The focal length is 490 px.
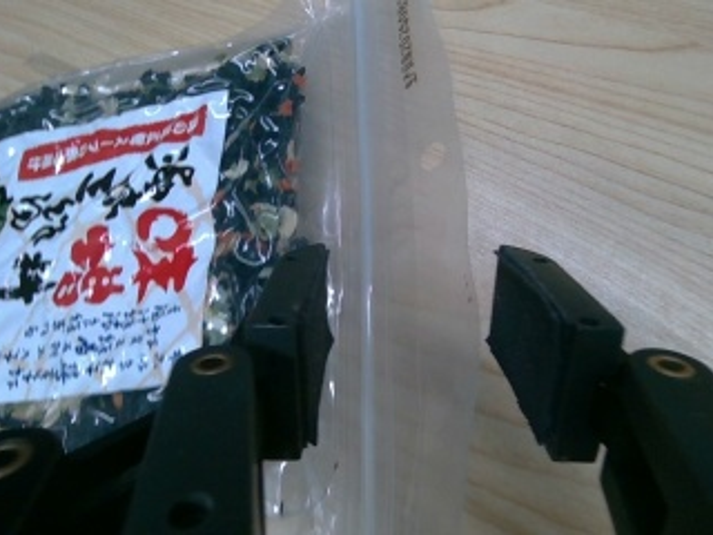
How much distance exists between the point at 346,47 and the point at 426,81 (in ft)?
0.120

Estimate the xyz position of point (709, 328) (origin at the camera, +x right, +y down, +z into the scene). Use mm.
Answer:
(91, 16, 122)

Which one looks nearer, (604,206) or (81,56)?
(604,206)

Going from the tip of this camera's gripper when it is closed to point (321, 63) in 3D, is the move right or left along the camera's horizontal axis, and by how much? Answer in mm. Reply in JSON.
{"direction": "left", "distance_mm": 25}

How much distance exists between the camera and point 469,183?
6.00 inches

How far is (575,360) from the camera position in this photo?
74 millimetres

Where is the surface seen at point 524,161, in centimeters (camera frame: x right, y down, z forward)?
(5.3, -3.3, 15.1)

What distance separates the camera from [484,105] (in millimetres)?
161

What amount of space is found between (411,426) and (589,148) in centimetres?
10.0

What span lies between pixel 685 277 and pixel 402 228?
0.261 ft

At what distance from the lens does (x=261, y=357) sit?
7.6 centimetres

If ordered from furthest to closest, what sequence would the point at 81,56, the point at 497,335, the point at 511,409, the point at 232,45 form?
the point at 81,56 > the point at 232,45 > the point at 511,409 > the point at 497,335

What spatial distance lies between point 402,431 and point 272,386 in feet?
0.214

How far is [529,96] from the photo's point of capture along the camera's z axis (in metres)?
0.159

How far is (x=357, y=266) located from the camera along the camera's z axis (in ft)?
0.495

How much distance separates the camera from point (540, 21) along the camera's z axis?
16.8 cm

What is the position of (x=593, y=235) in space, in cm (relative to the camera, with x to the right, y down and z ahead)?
(6.8, -0.9, 13.7)

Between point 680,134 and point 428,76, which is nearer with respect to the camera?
point 680,134

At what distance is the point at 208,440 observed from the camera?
57 mm

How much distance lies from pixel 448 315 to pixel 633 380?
72mm

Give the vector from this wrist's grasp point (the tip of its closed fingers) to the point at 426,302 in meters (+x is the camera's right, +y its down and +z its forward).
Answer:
(0.009, 0.002, 0.030)

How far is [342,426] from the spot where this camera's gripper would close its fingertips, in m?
0.045

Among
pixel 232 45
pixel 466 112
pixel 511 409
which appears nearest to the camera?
pixel 511 409

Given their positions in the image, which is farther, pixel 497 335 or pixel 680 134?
pixel 680 134

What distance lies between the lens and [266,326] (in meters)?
0.076

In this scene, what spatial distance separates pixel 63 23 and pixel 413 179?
0.194 metres

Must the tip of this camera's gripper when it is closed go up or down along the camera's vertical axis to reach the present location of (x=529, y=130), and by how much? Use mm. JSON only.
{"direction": "up", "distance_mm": 53}
